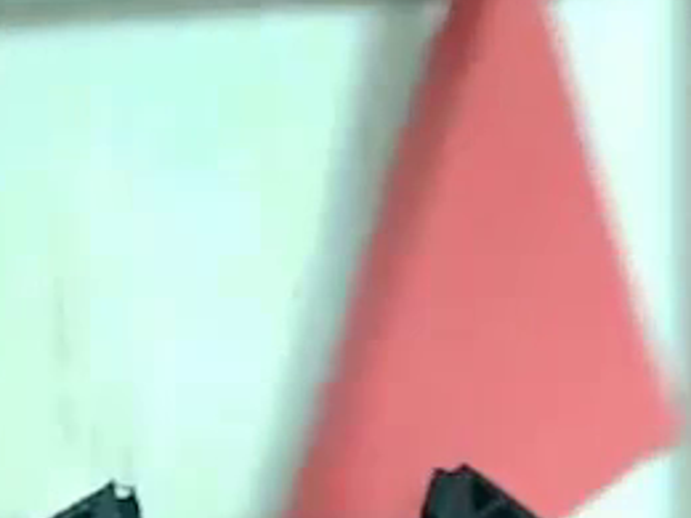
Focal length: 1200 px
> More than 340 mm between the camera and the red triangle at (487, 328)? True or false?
False.
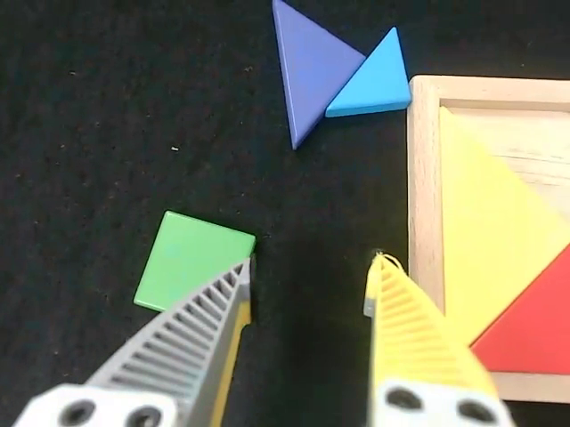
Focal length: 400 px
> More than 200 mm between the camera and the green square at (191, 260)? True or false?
False.
